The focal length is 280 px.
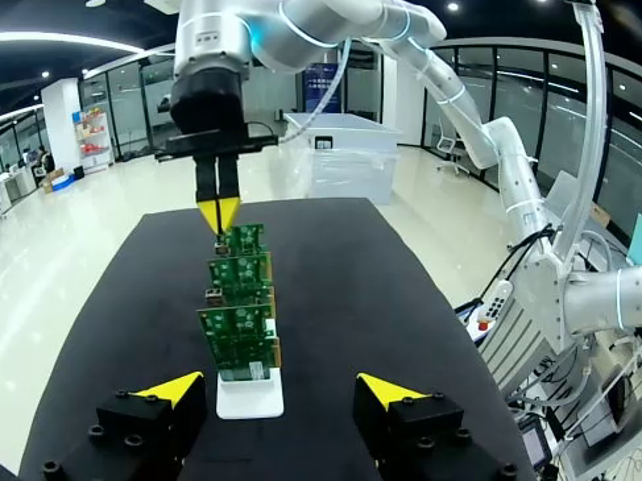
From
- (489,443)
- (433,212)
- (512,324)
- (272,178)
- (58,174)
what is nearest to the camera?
(489,443)

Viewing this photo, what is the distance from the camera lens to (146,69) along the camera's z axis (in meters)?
3.92

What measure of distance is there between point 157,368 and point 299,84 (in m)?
5.30

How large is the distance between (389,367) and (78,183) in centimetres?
596.8

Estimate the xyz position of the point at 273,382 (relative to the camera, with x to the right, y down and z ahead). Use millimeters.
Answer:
(-55, 173, 304)

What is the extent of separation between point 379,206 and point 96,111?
17.748 feet

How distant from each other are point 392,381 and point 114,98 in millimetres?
6350

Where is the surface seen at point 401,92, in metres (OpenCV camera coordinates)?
(1.598, -2.856, 4.657)

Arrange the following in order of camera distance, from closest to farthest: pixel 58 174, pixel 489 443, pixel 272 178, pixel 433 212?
1. pixel 489 443
2. pixel 433 212
3. pixel 272 178
4. pixel 58 174

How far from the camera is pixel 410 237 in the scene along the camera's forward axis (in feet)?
7.54

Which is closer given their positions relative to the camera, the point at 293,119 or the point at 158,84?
the point at 293,119

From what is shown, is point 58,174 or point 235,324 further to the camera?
point 58,174

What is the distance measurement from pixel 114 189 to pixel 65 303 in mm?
2553

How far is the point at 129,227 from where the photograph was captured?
88.49 inches

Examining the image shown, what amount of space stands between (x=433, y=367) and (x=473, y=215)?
10.117 ft

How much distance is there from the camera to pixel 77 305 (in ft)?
4.43

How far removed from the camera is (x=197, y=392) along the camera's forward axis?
8.8 centimetres

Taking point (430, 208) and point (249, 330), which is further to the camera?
point (430, 208)

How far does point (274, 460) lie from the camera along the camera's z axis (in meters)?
0.22

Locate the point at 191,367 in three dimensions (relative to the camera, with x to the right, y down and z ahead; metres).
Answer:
(-0.172, 0.169, 0.316)

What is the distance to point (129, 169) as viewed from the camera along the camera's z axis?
159.42 inches

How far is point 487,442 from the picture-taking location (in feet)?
0.76

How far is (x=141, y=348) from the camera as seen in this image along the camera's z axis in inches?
12.88
